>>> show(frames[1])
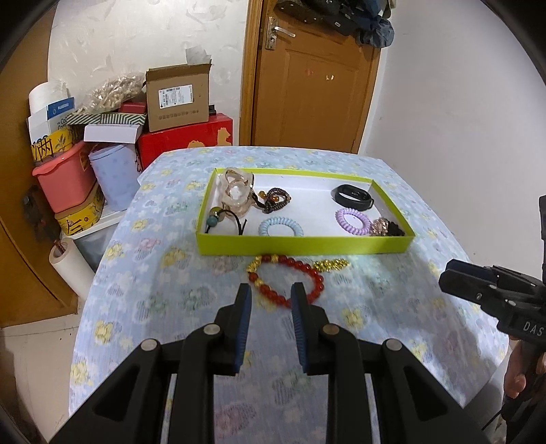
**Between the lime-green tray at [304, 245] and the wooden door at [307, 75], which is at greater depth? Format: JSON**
{"answer": "wooden door"}

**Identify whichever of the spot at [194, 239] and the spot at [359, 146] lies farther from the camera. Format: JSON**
{"answer": "spot at [359, 146]"}

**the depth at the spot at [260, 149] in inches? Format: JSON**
{"answer_in": 18.2}

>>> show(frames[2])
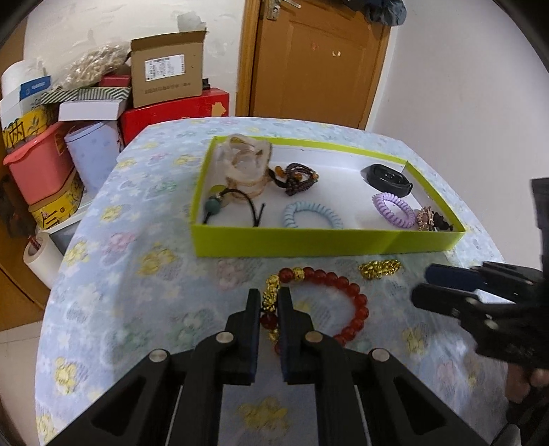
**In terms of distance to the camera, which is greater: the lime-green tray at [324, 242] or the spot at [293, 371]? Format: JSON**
{"answer": "lime-green tray at [324, 242]"}

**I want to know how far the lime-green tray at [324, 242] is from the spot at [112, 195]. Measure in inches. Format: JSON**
{"answer_in": 8.8}

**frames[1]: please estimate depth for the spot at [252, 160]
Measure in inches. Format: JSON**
{"answer_in": 16.3}

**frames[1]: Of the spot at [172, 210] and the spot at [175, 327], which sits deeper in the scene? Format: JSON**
{"answer": "spot at [172, 210]"}

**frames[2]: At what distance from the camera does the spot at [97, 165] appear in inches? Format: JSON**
{"answer_in": 19.5}

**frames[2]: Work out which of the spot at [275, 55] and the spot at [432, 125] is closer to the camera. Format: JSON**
{"answer": "spot at [275, 55]"}

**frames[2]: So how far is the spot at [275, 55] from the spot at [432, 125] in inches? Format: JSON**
{"answer_in": 36.7}

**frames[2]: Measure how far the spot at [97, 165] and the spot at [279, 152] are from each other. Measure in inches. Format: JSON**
{"answer_in": 24.0}

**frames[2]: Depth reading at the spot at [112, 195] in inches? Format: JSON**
{"answer_in": 7.5}

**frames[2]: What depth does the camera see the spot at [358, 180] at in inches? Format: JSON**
{"answer_in": 10.3}

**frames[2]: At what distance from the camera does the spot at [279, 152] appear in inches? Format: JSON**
{"answer_in": 10.1}

